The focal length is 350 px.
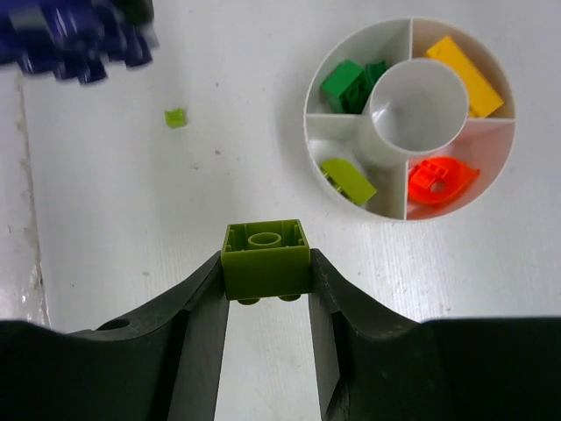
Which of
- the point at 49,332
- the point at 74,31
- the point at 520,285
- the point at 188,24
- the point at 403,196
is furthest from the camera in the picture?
the point at 188,24

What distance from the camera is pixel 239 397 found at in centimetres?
34.2

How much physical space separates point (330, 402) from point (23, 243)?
0.407m

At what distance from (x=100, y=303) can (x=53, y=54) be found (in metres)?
0.334

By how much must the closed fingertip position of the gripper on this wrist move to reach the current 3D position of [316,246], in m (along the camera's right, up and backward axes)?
(0.038, -0.013, -0.192)

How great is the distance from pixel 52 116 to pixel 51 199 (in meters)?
0.090

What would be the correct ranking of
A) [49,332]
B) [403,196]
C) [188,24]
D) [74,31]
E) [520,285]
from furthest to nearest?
[188,24] → [520,285] → [403,196] → [74,31] → [49,332]

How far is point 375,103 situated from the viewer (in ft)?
0.765

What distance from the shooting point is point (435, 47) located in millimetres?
247

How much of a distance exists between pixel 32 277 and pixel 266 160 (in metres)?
0.278

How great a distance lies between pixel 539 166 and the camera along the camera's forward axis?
325 millimetres

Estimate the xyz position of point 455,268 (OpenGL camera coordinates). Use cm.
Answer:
(16.5, -5.3, -32.9)

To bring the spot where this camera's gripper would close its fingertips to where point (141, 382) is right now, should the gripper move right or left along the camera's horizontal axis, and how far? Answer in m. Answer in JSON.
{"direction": "left", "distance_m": 0.018}

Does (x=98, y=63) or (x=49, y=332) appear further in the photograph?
(x=98, y=63)

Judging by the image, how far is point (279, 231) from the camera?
0.496 feet

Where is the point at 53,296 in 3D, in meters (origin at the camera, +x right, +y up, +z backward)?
(-0.242, -0.088, -0.362)

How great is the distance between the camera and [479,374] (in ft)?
0.101

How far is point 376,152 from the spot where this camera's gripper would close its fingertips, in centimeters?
14.3

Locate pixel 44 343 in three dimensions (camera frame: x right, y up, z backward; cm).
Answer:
(-2.6, -1.4, -3.7)

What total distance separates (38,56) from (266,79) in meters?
0.291

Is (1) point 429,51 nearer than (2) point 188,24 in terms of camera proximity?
Yes

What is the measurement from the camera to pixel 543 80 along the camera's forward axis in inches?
12.89

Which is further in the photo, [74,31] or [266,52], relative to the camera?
[266,52]

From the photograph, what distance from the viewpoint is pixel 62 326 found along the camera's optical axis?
360mm

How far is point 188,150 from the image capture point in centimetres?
35.5

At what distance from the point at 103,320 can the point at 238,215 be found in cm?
17.9

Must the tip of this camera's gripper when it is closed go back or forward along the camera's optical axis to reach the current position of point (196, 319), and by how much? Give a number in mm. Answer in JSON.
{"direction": "back", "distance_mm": 63}
